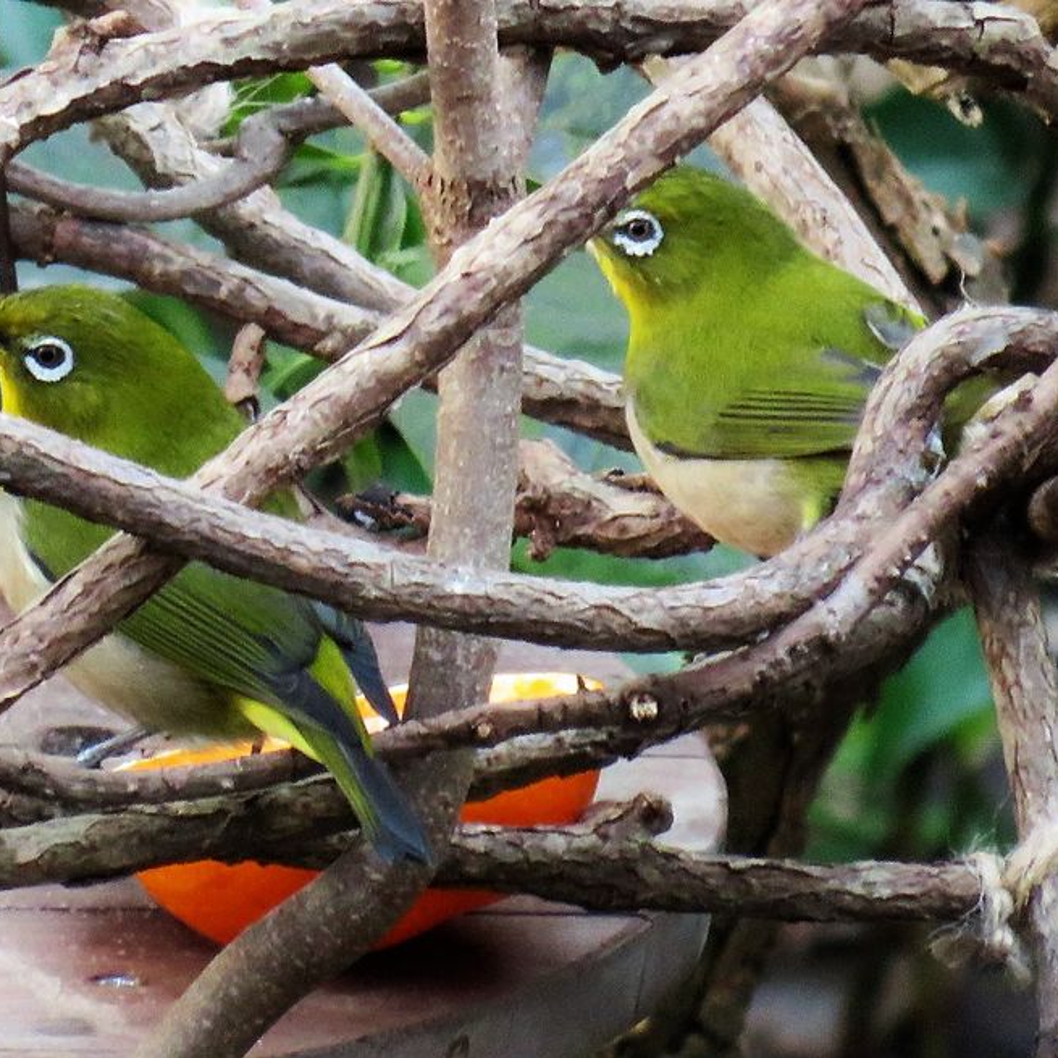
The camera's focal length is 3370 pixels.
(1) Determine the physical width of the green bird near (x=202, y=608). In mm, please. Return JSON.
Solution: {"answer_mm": 47}
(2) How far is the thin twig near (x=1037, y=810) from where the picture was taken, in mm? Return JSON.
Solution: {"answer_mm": 449}
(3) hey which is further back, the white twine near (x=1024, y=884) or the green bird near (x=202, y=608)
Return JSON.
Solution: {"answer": "green bird"}
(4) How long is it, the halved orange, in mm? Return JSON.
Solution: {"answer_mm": 66}
